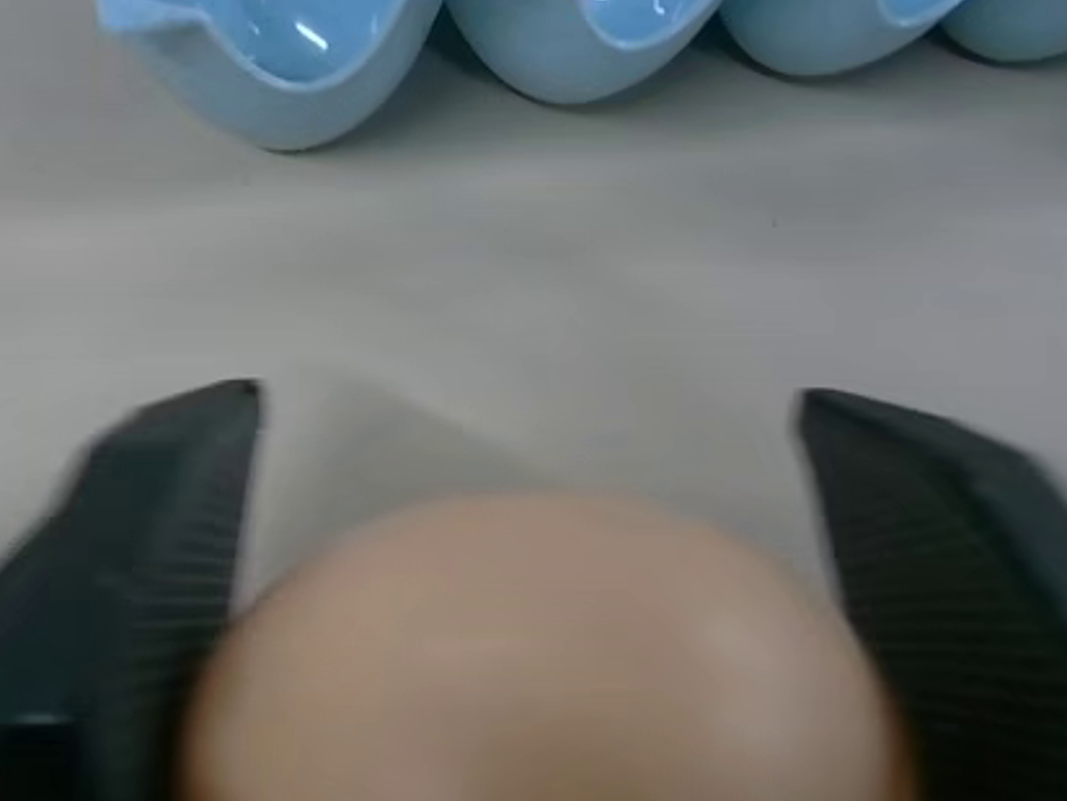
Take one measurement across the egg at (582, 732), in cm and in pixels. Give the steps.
Real size ≈ 4.9 cm
Edges: (184, 732), (897, 732)
Size in pixels = 897 − 184 = 713 px
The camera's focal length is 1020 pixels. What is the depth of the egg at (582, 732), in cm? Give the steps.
Distance from the camera = focal length × real size / size in pixels = 1020 × 4.9 / 713 = 7.0 cm
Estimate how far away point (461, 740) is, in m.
0.06
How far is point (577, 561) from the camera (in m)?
0.07
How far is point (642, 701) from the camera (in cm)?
6.5
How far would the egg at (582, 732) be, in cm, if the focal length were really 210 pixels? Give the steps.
Distance from the camera = focal length × real size / size in pixels = 210 × 4.9 / 713 = 1.4 cm
